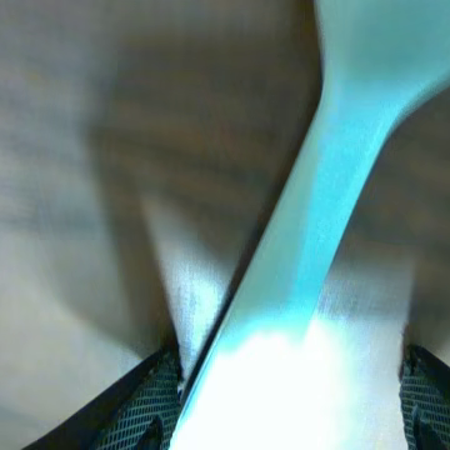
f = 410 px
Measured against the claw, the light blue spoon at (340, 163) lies right.
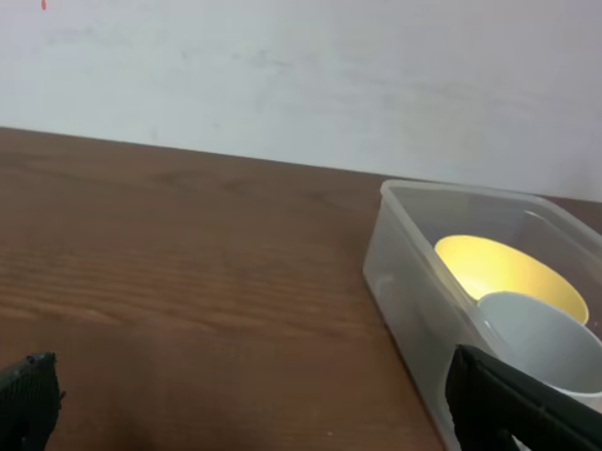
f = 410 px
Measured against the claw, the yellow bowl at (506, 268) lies right.
